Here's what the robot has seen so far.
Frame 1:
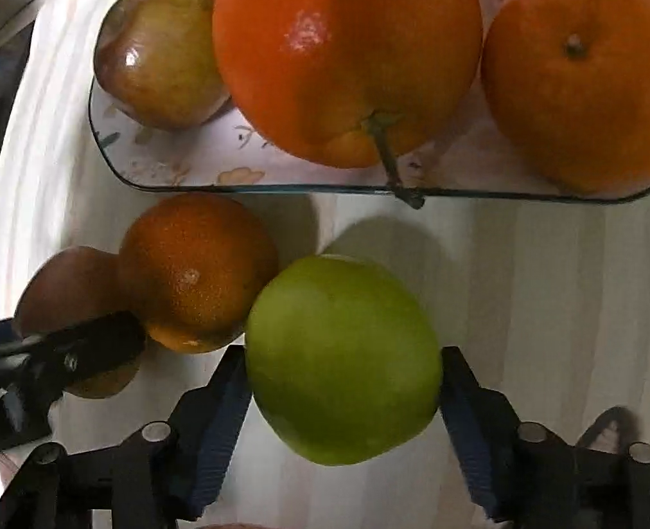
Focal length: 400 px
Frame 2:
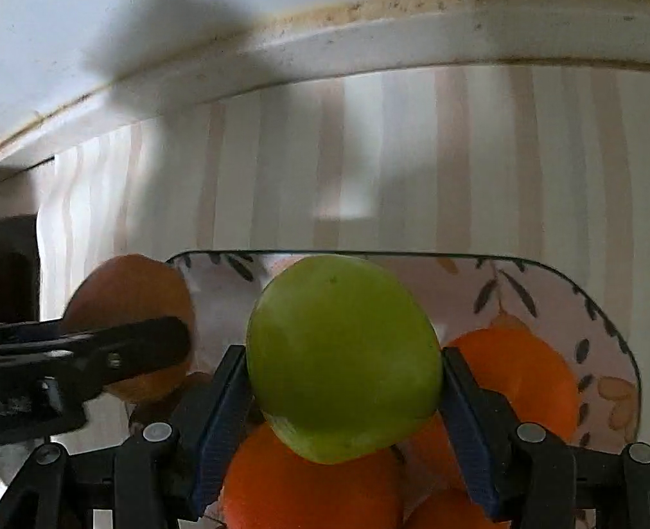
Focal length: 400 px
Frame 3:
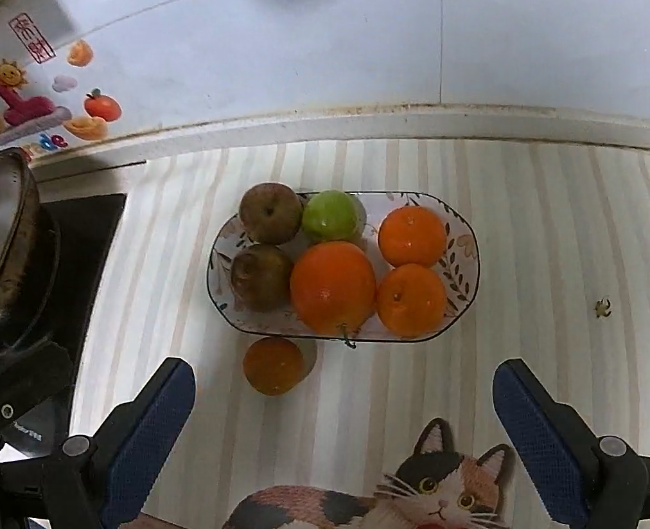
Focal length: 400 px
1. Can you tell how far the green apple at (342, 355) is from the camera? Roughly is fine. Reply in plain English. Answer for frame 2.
The range from the camera to the green apple at (342, 355) is 4 inches.
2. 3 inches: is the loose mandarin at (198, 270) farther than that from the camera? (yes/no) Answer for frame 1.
yes
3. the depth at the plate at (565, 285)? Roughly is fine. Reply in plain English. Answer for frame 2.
The plate at (565, 285) appears at a camera distance of 5 inches.
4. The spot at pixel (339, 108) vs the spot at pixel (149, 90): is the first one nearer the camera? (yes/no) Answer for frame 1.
yes
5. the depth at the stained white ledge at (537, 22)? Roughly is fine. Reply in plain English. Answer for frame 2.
The range from the camera to the stained white ledge at (537, 22) is 5 inches.
